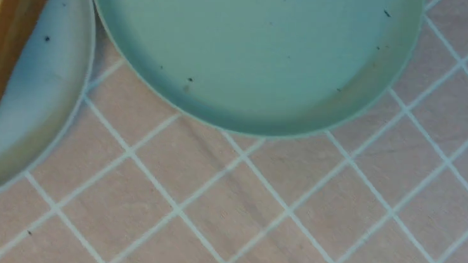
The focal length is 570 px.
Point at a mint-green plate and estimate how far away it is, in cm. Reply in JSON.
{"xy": [270, 42], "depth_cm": 33.8}
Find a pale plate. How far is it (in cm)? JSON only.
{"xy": [33, 118], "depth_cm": 31.1}
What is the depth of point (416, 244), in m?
0.342
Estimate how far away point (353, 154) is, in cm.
34.1
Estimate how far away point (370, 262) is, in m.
0.336
